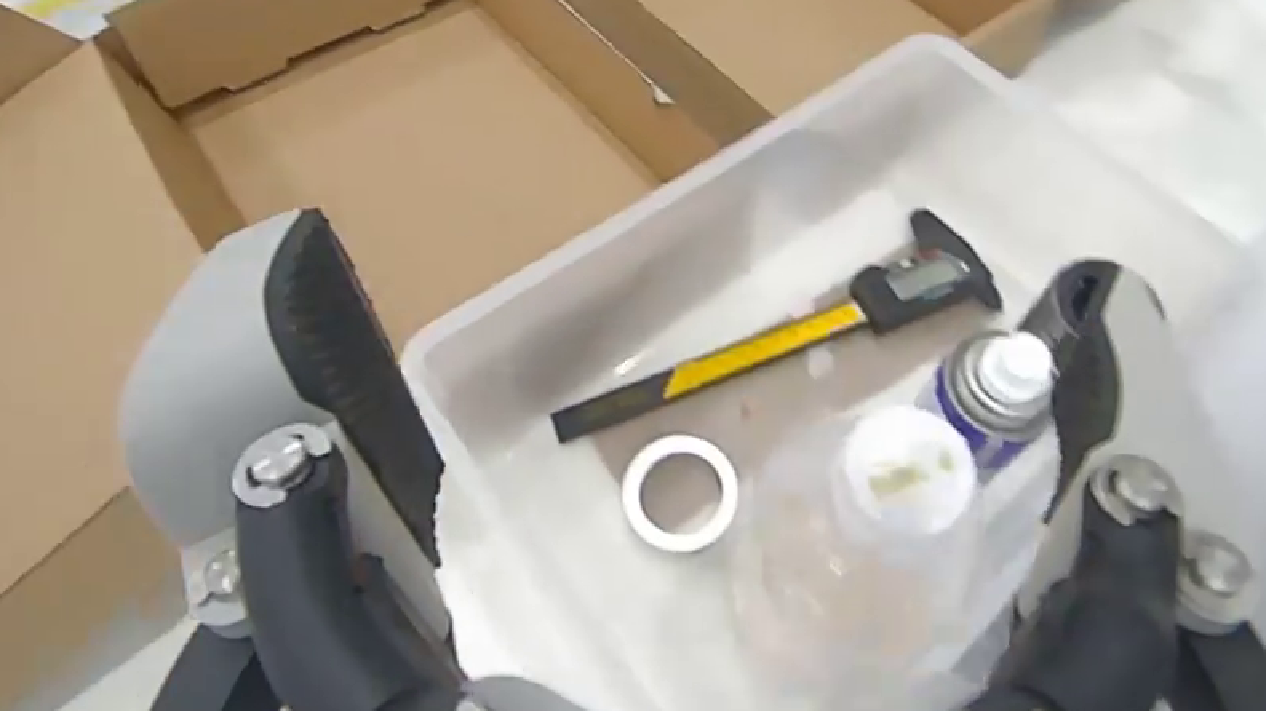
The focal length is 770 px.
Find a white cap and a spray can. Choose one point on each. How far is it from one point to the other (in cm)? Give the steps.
White cap: pixel (907, 467), depth ≈ 16.5 cm
Spray can: pixel (991, 385), depth ≈ 26.6 cm
Difference across the image ≈ 5.0 cm
Depth difference = 26.6 − 16.5 = 10.1 cm
Distance = √(difference across the image² + depth difference²) = √(5.0² + 10.1²) = 11.3 cm
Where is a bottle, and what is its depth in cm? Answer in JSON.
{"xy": [857, 544], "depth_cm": 17.5}
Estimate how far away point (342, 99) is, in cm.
47.3
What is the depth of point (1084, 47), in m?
0.545
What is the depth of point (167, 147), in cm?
39.6
